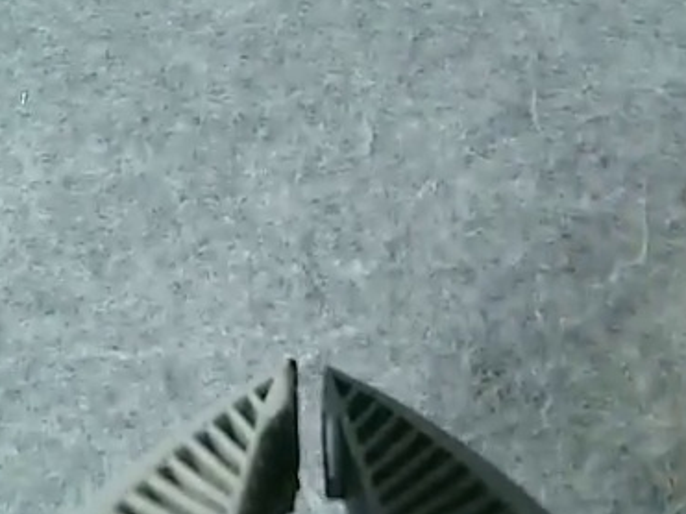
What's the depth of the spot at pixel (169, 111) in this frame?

approximately 273 mm

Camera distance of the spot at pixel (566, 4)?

approximately 277 mm

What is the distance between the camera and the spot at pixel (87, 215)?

approximately 260 mm

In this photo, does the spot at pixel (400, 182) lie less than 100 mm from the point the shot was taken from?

no

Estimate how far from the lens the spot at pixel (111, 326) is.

approximately 246 mm

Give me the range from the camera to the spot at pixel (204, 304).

approximately 246 mm

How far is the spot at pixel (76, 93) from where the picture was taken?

approximately 278 mm

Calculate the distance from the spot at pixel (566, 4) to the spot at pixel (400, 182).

approximately 87 mm

